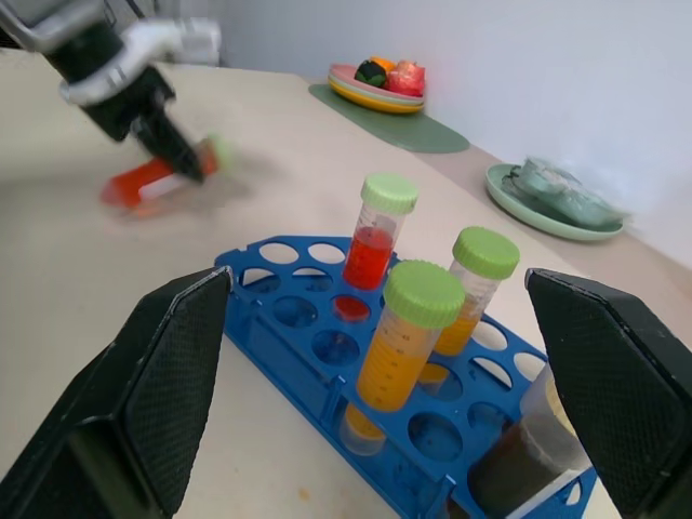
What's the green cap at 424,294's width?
3.2 centimetres
